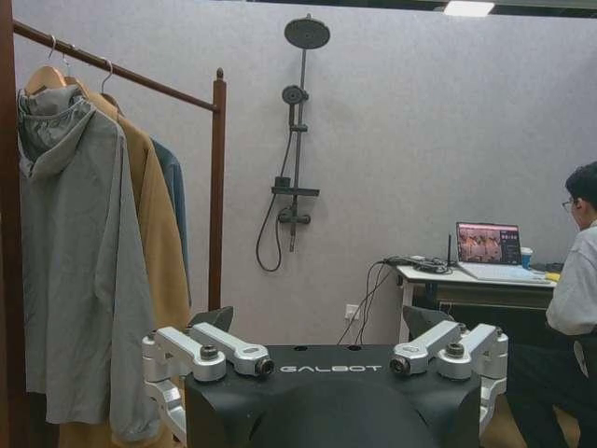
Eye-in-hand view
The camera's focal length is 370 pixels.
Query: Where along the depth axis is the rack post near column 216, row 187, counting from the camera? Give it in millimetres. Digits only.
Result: 1411
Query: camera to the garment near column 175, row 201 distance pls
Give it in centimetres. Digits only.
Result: 89.7
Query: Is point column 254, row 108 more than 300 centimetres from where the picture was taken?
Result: no
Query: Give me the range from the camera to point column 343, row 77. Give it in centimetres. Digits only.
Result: 214.6
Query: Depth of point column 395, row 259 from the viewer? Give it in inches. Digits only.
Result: 78.7
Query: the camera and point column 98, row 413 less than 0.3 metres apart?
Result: no
